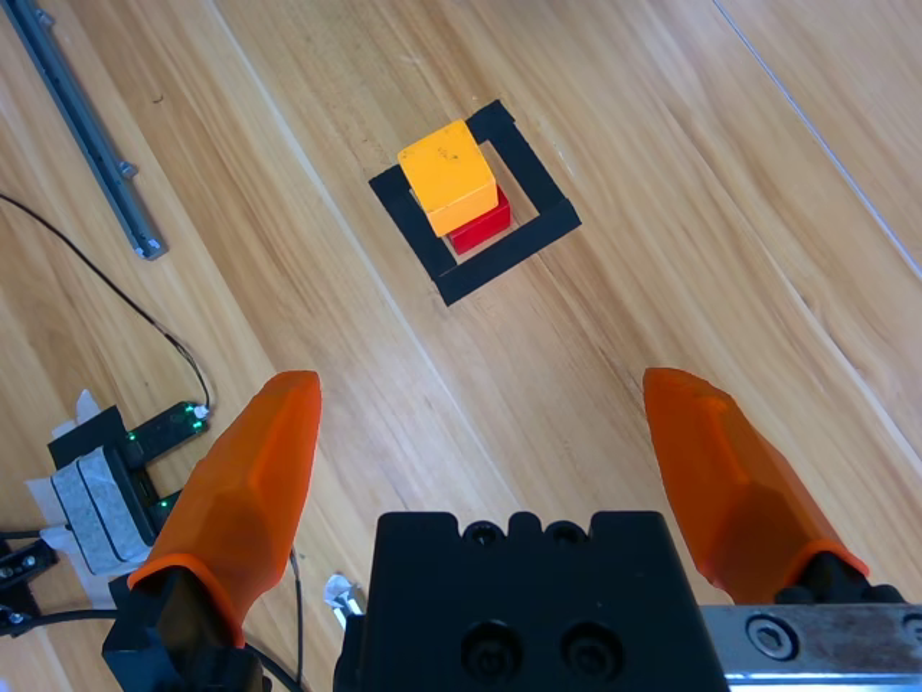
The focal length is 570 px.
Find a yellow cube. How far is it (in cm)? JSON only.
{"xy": [451, 173], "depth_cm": 29.2}
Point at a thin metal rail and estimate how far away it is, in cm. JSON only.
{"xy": [87, 130], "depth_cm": 38.5}
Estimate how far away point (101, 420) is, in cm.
38.1
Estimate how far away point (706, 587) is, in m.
0.331
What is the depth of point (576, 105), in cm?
37.1
